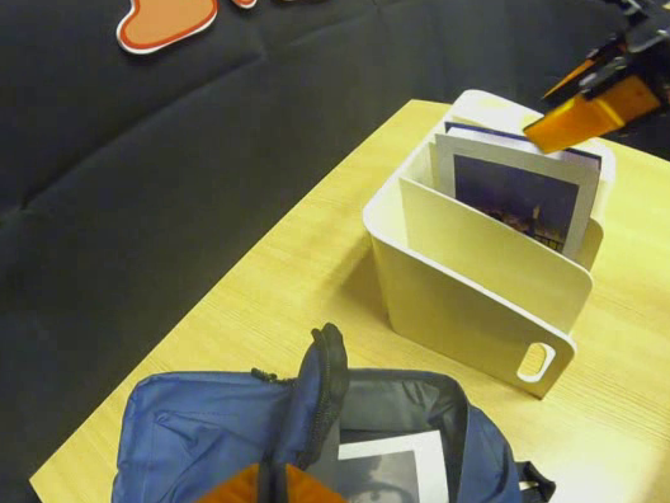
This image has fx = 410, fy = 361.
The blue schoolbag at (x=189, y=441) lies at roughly 324 mm from the camera.
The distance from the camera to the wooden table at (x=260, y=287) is 585 mm.
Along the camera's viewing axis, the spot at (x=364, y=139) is 823 mm out.
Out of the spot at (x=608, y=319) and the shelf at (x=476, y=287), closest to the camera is the shelf at (x=476, y=287).
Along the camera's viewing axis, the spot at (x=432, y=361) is 468 mm out.
